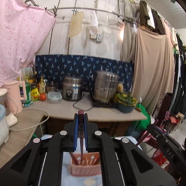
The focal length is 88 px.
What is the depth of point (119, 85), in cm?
100.8
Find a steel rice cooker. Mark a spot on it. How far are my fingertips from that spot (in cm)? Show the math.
Where the fingertips would meet: pixel (80, 115), depth ≈ 13.1 cm
Steel rice cooker: pixel (72, 89), depth ≈ 93.4 cm
Forward = object depth - fingertip depth = 93.4 - 13.1 = 80.3 cm
Right of the fingertips ≈ -8.6 cm
Down from the fingertips ≈ -7.1 cm
Straight-line distance = sqrt(forward^2 + right^2 + down^2) = sqrt(80.3^2 + (-8.6)^2 + (-7.1)^2) = 81.1 cm
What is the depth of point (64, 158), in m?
0.368
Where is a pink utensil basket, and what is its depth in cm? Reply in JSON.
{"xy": [86, 167], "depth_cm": 23.3}
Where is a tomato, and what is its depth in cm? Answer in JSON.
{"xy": [43, 97], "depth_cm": 89.2}
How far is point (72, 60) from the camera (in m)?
1.110
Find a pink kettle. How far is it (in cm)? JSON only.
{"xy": [16, 95], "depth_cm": 54.0}
